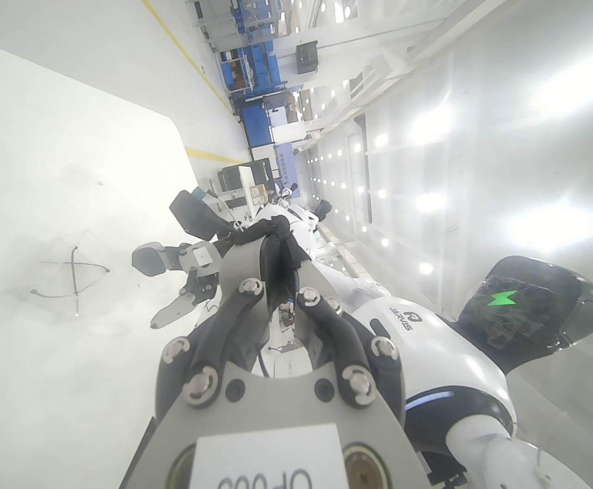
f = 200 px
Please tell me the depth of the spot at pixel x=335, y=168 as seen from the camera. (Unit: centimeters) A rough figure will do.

647 cm

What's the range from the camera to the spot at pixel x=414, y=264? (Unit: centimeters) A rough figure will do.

511 cm

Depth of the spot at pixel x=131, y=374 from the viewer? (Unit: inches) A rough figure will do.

14 in

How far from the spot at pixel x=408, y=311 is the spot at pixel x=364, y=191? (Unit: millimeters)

6302 mm

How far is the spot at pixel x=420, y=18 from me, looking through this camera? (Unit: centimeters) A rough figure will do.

396 cm

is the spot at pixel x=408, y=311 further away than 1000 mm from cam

No

